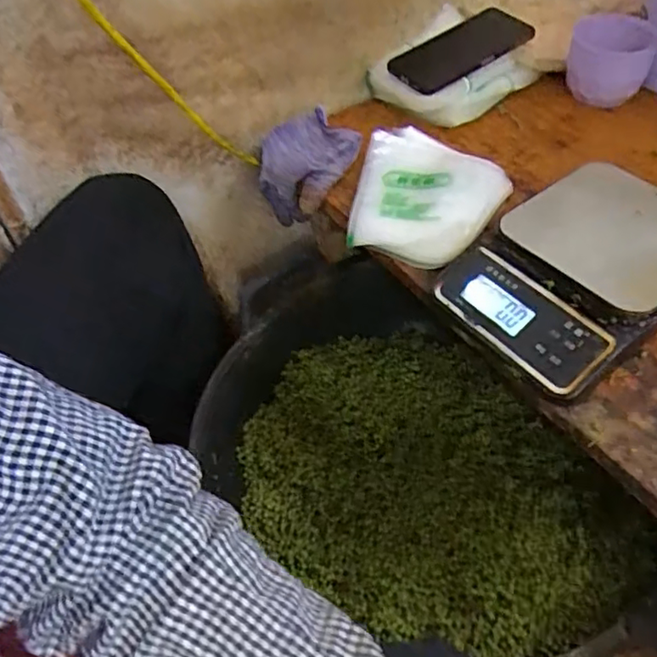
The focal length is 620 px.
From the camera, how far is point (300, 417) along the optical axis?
68.8cm

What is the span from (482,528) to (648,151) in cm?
43.2

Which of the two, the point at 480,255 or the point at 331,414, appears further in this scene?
the point at 331,414

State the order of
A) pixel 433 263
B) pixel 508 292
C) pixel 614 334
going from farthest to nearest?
pixel 433 263 → pixel 508 292 → pixel 614 334

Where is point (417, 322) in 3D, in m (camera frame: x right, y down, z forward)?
(0.110, -0.008, 0.754)

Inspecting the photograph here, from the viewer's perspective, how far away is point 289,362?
728 millimetres

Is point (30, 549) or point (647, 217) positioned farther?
point (647, 217)

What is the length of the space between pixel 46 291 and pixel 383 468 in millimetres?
396

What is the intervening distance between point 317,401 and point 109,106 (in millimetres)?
367

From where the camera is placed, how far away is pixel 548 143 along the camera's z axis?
68.0cm

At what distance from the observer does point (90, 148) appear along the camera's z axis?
60.8cm

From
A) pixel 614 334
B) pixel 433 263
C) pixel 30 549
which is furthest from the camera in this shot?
pixel 433 263

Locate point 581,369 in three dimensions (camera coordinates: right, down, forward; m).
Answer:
(0.185, 0.030, 0.443)

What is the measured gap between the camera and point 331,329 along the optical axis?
0.750 meters

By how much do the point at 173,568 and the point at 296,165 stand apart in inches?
18.73

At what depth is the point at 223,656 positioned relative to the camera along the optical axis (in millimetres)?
263

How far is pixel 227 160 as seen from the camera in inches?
27.00

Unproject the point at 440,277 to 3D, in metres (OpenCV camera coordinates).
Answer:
(0.096, -0.043, 0.523)

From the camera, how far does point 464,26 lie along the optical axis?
2.396 feet

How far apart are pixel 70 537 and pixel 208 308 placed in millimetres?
415

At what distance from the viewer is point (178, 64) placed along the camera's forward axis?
24.07 inches

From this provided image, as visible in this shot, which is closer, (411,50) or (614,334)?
(614,334)

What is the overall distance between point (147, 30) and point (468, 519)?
540 mm
